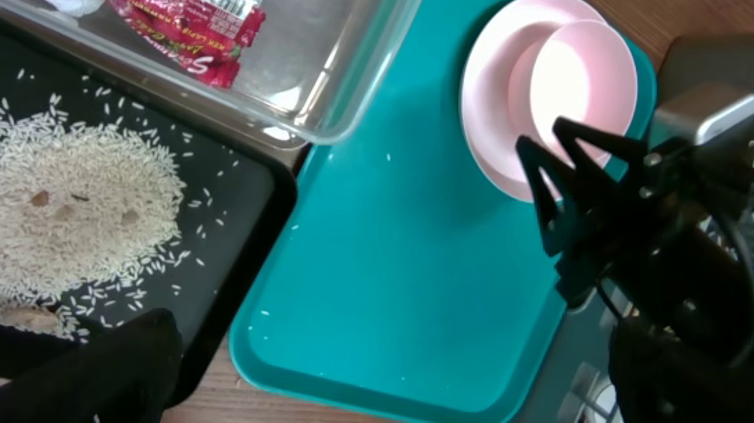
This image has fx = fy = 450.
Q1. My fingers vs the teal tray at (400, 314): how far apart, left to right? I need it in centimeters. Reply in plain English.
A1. 0.2 centimeters right, approximately.

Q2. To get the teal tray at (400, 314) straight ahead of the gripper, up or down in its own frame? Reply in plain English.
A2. It's down in the gripper's frame.

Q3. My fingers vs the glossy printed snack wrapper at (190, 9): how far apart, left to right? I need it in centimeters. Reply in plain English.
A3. 12.6 centimeters left, approximately.

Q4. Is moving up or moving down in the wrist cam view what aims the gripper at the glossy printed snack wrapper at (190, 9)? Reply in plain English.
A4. The answer is up.

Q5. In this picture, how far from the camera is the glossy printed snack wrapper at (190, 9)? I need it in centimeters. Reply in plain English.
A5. 27.3 centimeters or so.

